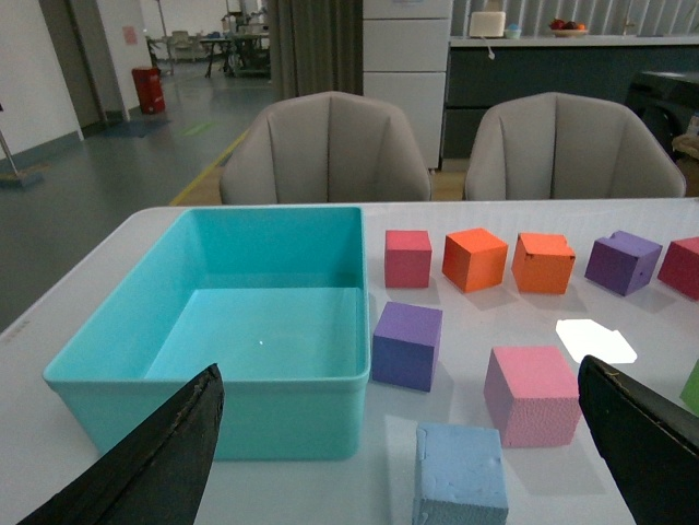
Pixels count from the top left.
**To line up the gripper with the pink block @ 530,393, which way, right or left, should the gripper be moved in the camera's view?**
Right

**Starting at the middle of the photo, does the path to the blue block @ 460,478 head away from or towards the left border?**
Away from

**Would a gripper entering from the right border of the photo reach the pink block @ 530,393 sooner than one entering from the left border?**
Yes

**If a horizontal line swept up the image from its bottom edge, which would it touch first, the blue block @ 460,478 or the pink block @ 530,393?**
The blue block

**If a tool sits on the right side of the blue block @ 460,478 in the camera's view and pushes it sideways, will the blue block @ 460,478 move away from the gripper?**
No

